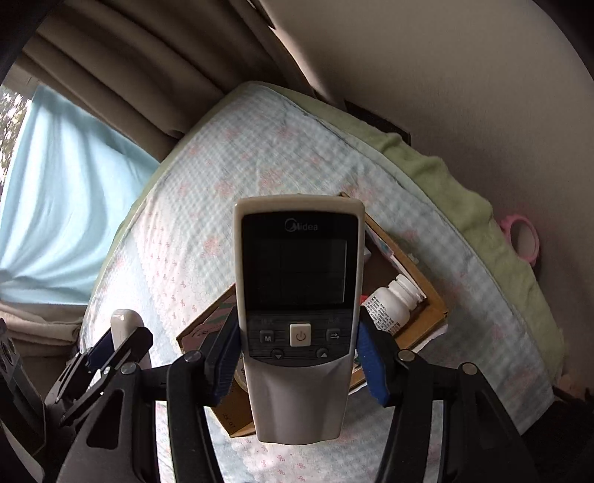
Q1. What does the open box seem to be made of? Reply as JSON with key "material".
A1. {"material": "cardboard"}

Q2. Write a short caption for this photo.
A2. A gripper holds a Midea remote above a cloth-covered table with an open box on it.

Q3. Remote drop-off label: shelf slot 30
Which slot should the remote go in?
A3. The remote should go in shelf slot 30.

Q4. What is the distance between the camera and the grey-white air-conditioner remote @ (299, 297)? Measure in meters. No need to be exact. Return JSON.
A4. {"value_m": 0.10}

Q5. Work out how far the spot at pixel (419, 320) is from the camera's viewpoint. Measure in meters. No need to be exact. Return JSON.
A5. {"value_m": 0.20}

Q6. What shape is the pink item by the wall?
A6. The pink item by the wall is ring-shaped.

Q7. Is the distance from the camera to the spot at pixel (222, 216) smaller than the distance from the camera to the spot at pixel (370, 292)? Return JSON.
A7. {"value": false}

